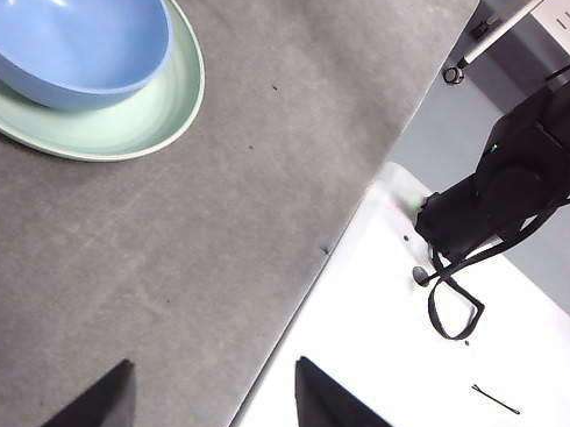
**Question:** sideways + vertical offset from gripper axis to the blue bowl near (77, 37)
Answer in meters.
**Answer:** left by 0.10, then up by 0.08

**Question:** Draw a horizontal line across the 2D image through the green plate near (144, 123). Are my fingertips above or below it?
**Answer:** Below.

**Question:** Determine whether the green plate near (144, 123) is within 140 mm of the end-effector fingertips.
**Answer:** No.

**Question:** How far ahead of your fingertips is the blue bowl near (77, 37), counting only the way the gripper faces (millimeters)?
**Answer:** 319

